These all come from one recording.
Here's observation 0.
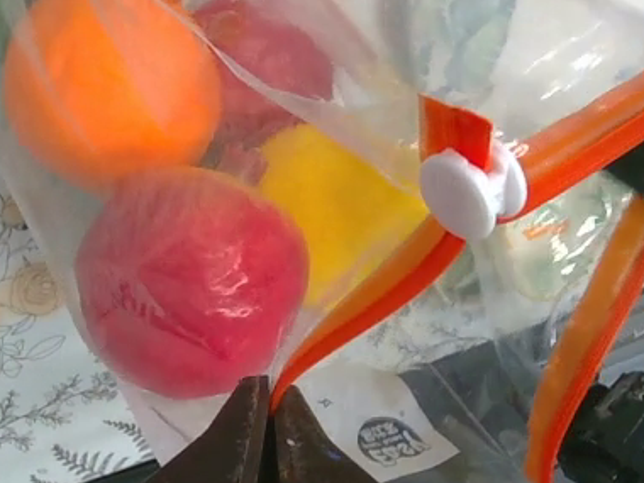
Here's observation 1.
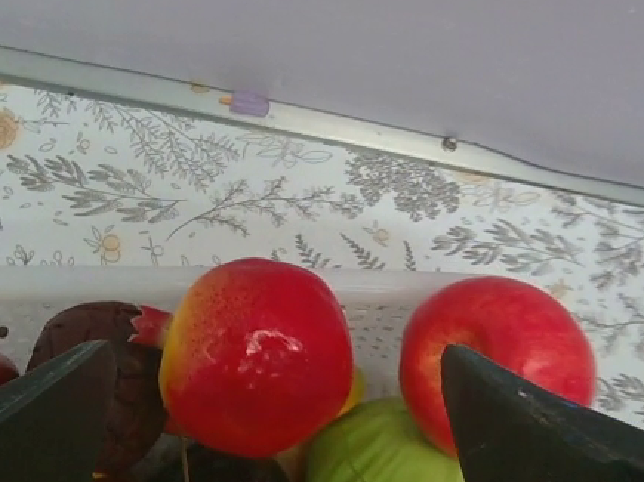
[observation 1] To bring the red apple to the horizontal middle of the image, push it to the left.
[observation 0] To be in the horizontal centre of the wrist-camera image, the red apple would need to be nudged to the right.
